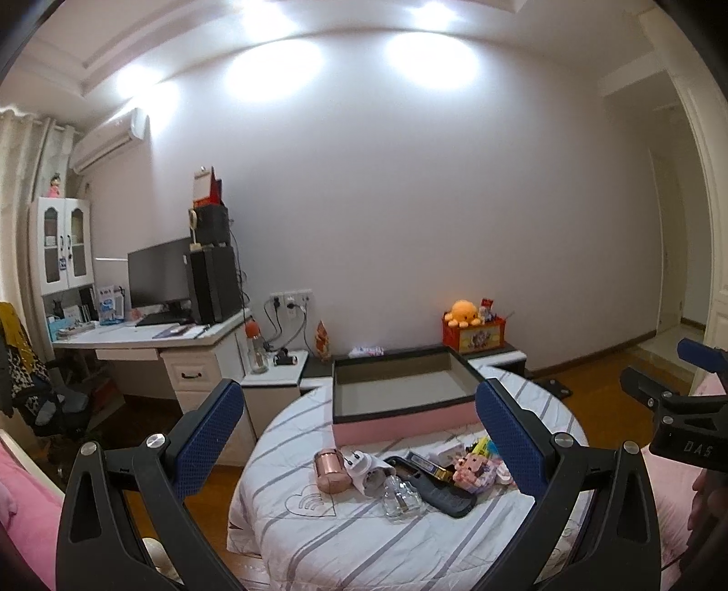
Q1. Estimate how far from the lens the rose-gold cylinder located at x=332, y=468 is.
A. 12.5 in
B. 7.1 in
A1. A

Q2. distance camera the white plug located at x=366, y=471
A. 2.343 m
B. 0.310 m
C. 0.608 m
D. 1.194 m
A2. B

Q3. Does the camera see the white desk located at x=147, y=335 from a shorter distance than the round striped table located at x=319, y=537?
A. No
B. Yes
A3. A

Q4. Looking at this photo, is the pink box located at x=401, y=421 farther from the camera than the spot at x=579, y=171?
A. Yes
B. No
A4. B

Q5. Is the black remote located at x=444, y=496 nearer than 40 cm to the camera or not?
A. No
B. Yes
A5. B

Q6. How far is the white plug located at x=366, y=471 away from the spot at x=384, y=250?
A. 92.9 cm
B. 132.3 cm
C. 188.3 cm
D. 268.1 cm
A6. B

